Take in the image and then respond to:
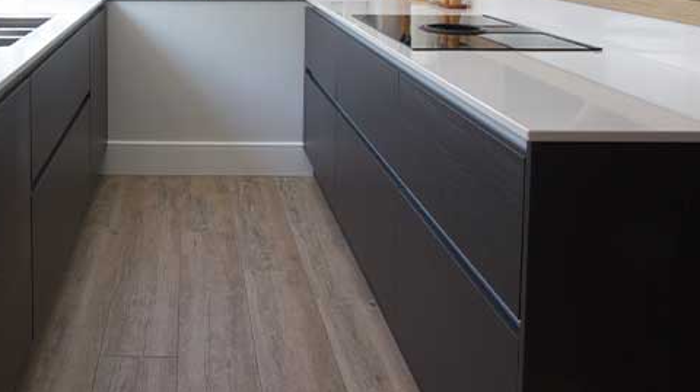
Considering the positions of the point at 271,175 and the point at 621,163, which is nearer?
the point at 621,163

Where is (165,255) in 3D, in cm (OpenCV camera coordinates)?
(-66, 21, 450)

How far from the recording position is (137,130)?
593 cm

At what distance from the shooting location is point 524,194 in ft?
6.32

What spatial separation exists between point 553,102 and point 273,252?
8.15 ft

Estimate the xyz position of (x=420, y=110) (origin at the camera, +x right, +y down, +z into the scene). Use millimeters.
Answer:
(156, -191, 2800)

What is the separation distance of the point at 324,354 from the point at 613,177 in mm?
1705

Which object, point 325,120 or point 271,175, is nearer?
point 325,120

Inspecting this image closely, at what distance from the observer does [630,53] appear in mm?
3063

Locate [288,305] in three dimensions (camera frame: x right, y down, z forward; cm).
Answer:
(-19, 34, 394)

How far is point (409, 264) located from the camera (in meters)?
3.01

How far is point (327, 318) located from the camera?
150 inches

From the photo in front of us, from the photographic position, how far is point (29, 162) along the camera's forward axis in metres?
3.08

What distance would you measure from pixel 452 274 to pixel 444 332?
0.52ft

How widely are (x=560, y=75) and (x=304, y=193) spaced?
2998 millimetres

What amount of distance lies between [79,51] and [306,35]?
1.46m

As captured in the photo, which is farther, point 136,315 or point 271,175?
point 271,175

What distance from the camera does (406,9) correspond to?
4.66 meters

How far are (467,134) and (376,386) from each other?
1101mm

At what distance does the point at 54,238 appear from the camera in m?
3.62

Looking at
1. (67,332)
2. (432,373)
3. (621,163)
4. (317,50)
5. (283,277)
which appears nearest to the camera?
(621,163)

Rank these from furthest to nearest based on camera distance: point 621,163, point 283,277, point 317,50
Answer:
1. point 317,50
2. point 283,277
3. point 621,163

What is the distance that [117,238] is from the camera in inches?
186
